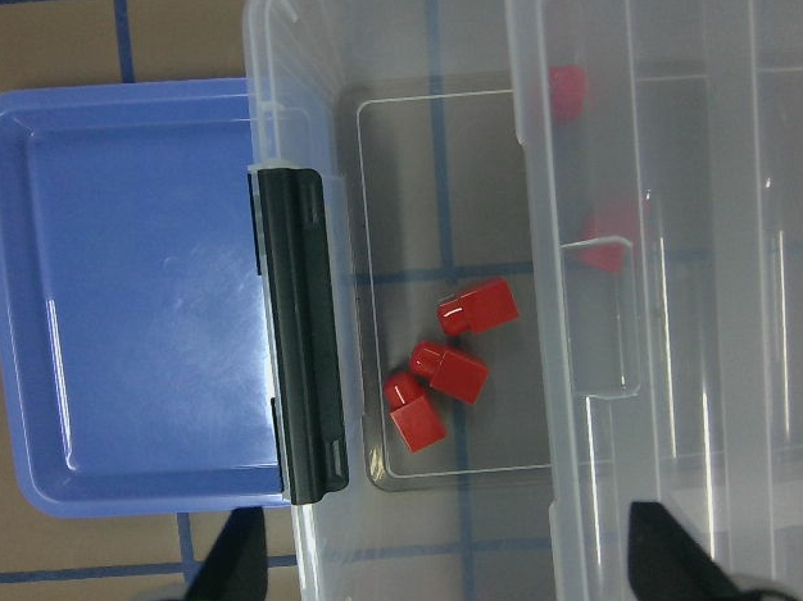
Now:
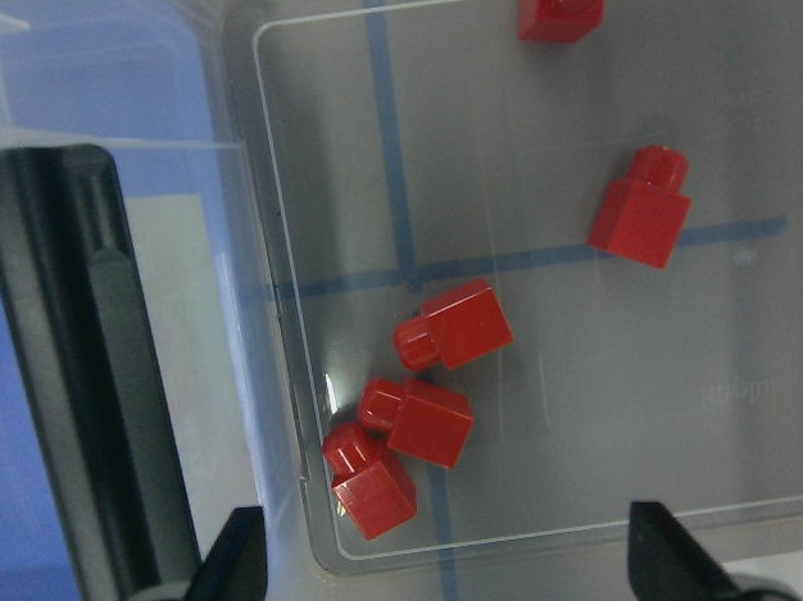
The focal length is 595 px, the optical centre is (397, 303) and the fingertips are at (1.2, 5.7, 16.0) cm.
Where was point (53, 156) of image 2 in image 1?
[294, 174]
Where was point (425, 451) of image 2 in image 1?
[455, 390]
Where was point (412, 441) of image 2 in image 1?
[447, 383]
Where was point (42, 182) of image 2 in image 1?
[290, 186]
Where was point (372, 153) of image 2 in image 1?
[429, 189]
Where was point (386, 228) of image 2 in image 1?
[435, 240]
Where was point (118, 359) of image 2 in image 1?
[312, 294]
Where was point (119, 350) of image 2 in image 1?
[313, 289]
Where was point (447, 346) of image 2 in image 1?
[475, 318]
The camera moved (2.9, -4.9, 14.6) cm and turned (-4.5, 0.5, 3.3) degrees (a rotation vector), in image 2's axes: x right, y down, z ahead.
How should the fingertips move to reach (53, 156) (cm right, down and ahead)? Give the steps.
In image 1: (294, 174)
Lens distortion: small
Without the rotation = (294, 174) rotated by (4.5, -0.5, -3.3) degrees = (278, 130)
Shift in x = 278 - 53 = 225 px
Pixels from centre = 278 - 397 = -119 px
Depth = (focal length * move right - pixels from centre * move ahead) / shift = (595 * 2.9 - (-119) * 14.6) / 225 = (1725.5 - (-1737.4)) / 225 = 3462.9 / 225 = 15.4 cm
Right of the camera = (x - centre x) * depth / focal length = (53 - 397) * 15.4 / 595 = -8.9 cm
Down from the camera = (y - centre y) * depth / focal length = (156 - 303) * 15.4 / 595 = -3.8 cm
From the fingertips = (right, down, depth) - fingertips = (-8.9, -3.8, 15.4) - (1.2, 5.7, 16.0) = (-10.1, -9.5, -0.6) cm
Between the fingers? no
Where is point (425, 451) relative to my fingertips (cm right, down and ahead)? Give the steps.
In image 1: (455, 390)
Lens distortion: small
Without the rotation = (455, 390) rotated by (4.5, -0.5, -3.3) degrees = (453, 339)
Shift in y = 339 - 451 = -112 px
Pixels from centre = 339 - 303 = 36 px
Depth = (focal length * move down - pixels from centre * move ahead) / shift = (595 * (-4.9) - 36 * 14.6) / (-112) = (-2915.5 - 525.6) / (-112) = -3441.1 / (-112) = 30.7 cm
Right of the camera = (x - centre x) * depth / focal length = (425 - 397) * 30.7 / 595 = 1.4 cm
Down from the camera = (y - centre y) * depth / focal length = (451 - 303) * 30.7 / 595 = 7.6 cm
From the fingertips = (right, down, depth) - fingertips = (1.4, 7.6, 30.7) - (1.2, 5.7, 16.0) = (0.2, 1.9, 14.7) cm
Between the fingers? no
